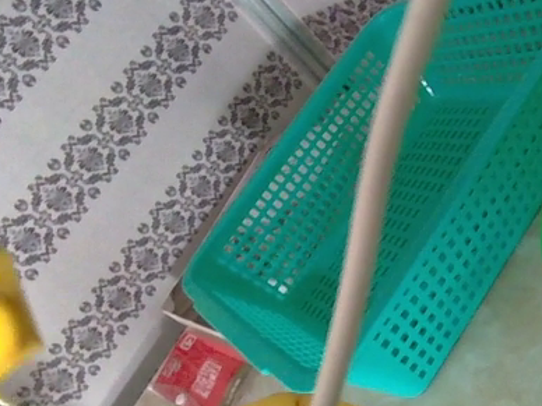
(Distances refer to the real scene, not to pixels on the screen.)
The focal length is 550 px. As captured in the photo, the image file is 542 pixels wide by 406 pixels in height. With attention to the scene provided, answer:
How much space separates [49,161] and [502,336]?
524 millimetres

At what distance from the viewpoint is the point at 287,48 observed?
0.777 metres

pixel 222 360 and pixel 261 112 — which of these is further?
pixel 261 112

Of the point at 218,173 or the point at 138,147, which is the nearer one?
the point at 138,147

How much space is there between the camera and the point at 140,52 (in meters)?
0.691

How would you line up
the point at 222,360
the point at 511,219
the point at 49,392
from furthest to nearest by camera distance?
1. the point at 49,392
2. the point at 222,360
3. the point at 511,219

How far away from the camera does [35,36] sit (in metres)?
0.633

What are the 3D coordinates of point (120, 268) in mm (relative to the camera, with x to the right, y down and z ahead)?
(-189, 83, 701)

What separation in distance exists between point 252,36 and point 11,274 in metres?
0.663

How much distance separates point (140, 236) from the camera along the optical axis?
71.0 centimetres

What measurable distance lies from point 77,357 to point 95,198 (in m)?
0.199

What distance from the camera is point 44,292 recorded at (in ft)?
2.162

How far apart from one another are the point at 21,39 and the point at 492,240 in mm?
543

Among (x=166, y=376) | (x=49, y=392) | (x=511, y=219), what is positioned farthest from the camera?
(x=49, y=392)

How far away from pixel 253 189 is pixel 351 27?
0.302 m

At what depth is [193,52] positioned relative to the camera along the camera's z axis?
2.376ft

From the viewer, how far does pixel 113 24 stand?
2.208 feet

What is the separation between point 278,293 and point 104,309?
10.76 inches

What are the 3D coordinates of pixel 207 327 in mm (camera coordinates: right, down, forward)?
(-64, 126, 559)

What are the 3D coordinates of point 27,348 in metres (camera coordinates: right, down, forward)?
(-0.060, 0.036, 0.135)

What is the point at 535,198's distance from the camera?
38.1 centimetres

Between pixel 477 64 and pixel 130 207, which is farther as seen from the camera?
pixel 130 207

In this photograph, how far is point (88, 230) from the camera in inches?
26.72
